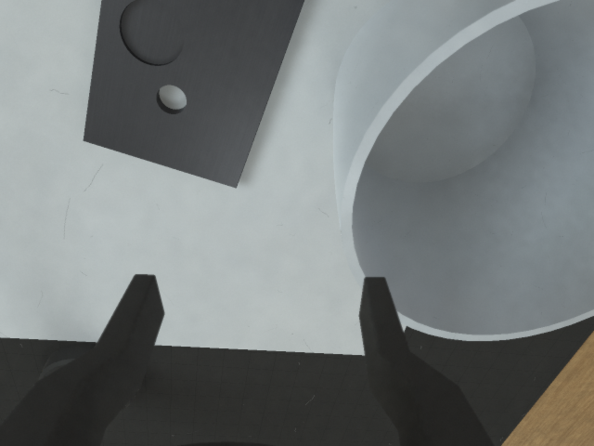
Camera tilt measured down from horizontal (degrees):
55
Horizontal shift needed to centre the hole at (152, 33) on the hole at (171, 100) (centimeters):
4
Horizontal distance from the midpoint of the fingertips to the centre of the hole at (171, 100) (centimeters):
6
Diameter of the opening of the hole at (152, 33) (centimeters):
4
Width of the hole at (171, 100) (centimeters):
2
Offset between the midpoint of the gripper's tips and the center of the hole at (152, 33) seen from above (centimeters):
8
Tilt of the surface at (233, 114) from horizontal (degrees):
0
